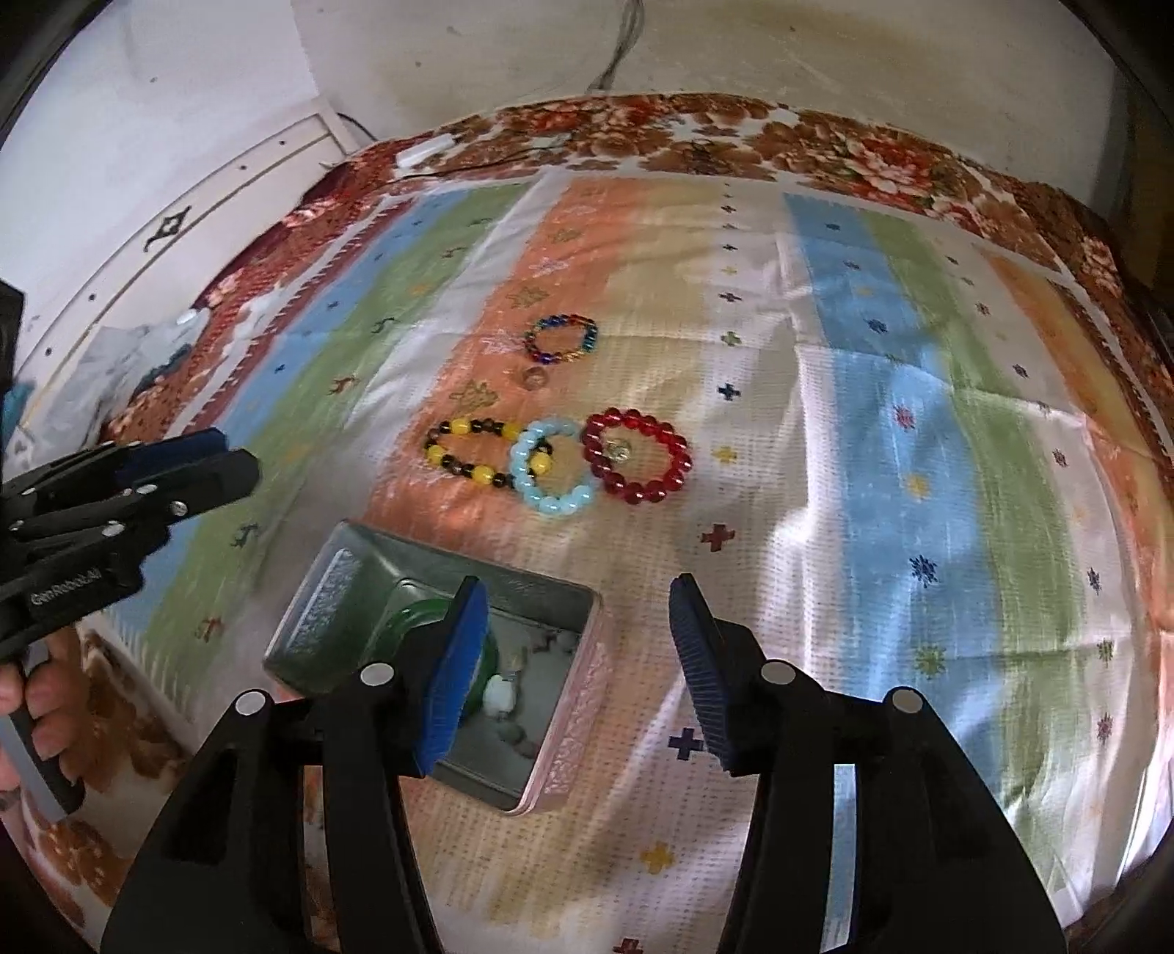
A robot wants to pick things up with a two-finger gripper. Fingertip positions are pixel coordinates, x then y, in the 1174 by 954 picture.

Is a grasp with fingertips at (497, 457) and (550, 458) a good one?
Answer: Yes

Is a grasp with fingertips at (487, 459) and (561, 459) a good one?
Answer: Yes

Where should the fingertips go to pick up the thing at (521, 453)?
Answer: [[497, 460], [550, 460]]

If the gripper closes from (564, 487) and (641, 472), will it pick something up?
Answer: No

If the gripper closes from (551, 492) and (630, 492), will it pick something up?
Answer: No

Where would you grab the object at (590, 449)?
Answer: [[566, 453], [620, 447]]

